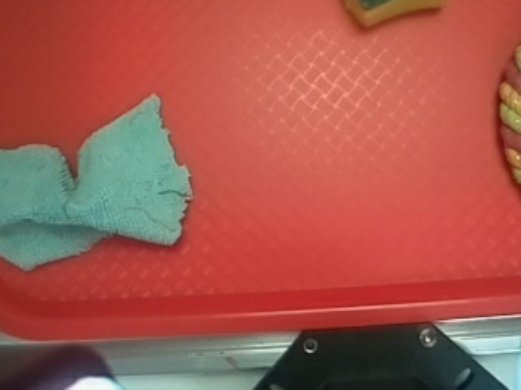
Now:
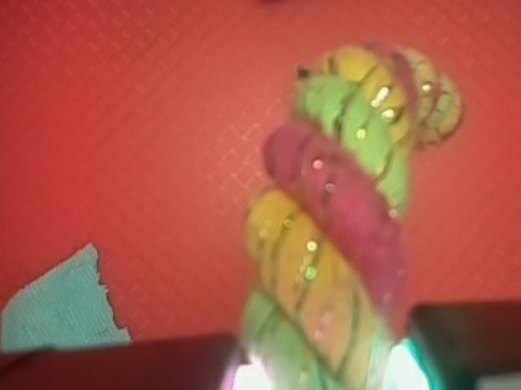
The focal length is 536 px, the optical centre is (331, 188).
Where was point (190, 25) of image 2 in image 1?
out of view
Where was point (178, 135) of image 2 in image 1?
[229, 2]
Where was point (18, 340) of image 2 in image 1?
[94, 170]
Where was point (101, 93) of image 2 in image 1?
out of view
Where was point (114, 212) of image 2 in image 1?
[173, 68]
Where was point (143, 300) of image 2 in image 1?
[199, 142]
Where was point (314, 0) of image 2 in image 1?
out of view
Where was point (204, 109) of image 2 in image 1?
out of view
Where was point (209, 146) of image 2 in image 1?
[255, 12]
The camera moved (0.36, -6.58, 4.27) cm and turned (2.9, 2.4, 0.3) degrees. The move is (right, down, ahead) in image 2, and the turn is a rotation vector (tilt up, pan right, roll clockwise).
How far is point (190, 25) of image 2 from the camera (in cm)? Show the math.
Match in image 1: out of view, so can't triangulate
Depth by eye ≈ 27.7 cm
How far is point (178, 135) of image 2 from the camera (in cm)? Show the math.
Match in image 1: (229, 2)
Lens distortion: small
Without the rotation = (229, 2) rotated by (-2.9, -2.4, -0.3) degrees = (206, 31)
Disparity in y = 31 - 135 = -104 px
Pixels from centre = 31 - 188 = -157 px
Depth = (focal length * move down - pixels from centre * move ahead) / disparity = (536 * (-6.58) - (-157) * 4.27) / (-104) = (-3526.88 - (-670.39)) / (-104) = -2856.49 / (-104) = 27.5 cm
